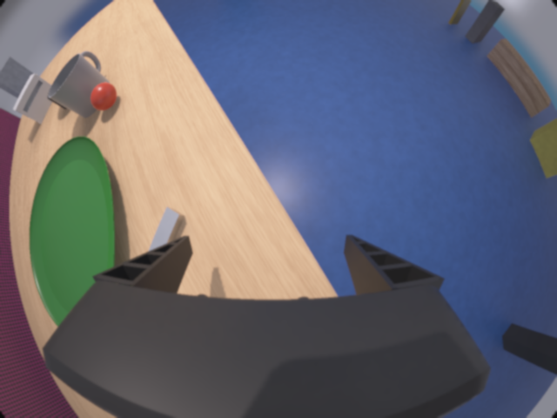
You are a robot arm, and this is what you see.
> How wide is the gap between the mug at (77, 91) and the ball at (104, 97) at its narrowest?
About 1.2 cm
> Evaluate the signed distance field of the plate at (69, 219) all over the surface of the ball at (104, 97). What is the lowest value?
About 4.1 cm
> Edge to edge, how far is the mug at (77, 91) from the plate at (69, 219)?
About 4.6 cm
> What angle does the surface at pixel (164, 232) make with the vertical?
About 90 degrees
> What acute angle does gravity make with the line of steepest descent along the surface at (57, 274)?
About 90 degrees
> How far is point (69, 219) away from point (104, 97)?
About 16.8 cm
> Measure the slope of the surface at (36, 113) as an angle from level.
About 90 degrees
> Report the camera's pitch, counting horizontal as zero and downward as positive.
About 81 degrees
